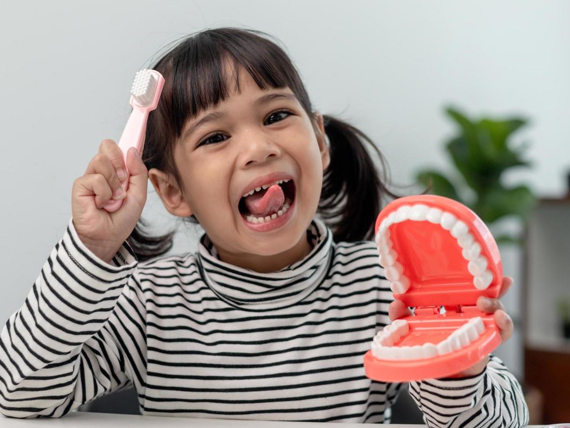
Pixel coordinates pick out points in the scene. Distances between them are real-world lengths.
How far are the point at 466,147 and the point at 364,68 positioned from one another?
1.57 feet

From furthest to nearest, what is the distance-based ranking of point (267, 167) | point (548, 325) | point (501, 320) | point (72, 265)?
point (548, 325), point (267, 167), point (72, 265), point (501, 320)

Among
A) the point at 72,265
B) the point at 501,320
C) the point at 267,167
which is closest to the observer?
the point at 501,320

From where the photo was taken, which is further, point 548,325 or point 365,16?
point 548,325

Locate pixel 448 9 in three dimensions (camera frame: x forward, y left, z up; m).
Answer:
(2.28, -0.47, 0.59)

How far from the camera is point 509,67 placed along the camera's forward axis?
8.64ft

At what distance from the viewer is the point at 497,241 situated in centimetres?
215

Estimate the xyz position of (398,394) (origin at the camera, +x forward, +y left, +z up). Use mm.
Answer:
(1067, -153, -243)

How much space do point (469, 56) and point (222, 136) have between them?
1.64m

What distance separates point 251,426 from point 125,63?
0.60m

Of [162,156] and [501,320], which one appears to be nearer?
[501,320]

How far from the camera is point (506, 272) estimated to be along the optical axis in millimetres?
2640

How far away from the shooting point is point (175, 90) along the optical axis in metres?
1.02

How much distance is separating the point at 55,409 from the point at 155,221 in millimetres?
454

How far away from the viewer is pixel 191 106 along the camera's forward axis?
1.00 metres

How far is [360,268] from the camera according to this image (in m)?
1.10

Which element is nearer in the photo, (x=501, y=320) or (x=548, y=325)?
(x=501, y=320)

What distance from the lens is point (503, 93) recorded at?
8.65 ft

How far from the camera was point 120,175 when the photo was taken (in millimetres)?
851

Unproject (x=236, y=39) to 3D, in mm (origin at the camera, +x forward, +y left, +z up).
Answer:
(1028, 62, 224)

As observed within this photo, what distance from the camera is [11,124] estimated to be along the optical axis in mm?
1059

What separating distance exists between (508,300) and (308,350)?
5.90 feet

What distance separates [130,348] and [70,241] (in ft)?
0.79
